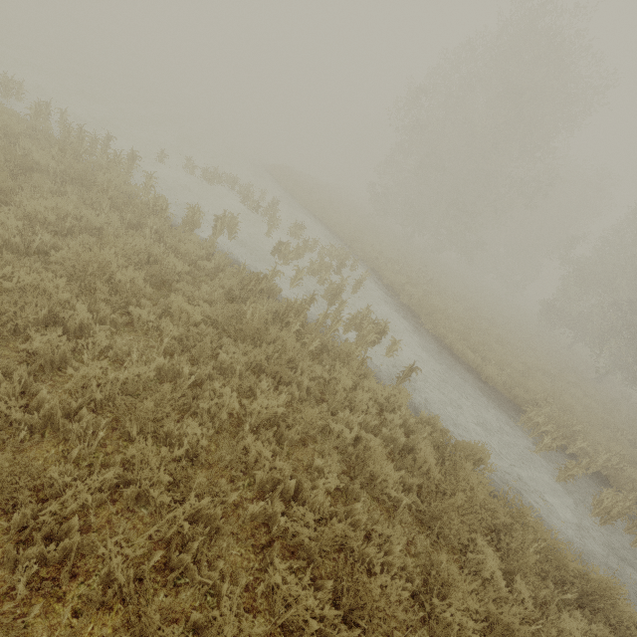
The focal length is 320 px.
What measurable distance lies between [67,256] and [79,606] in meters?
4.53

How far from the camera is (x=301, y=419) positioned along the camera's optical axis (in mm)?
4754

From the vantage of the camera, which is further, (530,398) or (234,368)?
(530,398)

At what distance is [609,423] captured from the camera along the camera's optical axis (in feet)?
43.4

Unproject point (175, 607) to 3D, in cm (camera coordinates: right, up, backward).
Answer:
(-111, -224, -247)

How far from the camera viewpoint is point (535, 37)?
65.5 feet

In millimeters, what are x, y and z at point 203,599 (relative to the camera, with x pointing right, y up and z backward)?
(-1011, -2473, -2801)

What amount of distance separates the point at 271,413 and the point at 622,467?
40.2 ft

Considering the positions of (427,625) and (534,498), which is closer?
(427,625)

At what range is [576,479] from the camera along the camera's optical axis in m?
8.81

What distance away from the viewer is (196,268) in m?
7.39

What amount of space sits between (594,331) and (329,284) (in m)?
22.6

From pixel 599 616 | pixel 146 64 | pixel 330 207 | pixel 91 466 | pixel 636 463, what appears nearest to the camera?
pixel 91 466

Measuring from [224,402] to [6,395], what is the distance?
2.09 m

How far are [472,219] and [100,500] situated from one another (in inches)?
1086

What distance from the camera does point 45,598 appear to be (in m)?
2.36

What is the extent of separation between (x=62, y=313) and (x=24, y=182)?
406 centimetres

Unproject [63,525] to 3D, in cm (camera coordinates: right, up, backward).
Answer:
(-206, -167, -257)

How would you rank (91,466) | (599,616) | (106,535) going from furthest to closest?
(599,616)
(91,466)
(106,535)

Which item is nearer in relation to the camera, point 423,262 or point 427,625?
point 427,625

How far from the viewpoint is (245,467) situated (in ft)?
13.2

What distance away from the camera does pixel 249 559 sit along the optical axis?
3.22 meters
